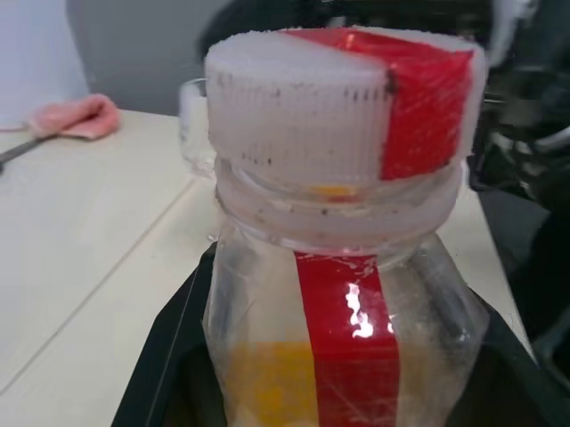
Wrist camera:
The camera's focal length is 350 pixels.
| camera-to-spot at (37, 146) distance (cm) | 55.6 |
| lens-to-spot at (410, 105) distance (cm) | 6.1 |
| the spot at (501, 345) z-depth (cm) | 6.1 |
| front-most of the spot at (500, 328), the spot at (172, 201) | spot at (500, 328) |
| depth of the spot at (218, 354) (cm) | 6.0 |
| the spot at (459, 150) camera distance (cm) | 7.0 |
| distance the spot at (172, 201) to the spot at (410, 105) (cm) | 40.1 |
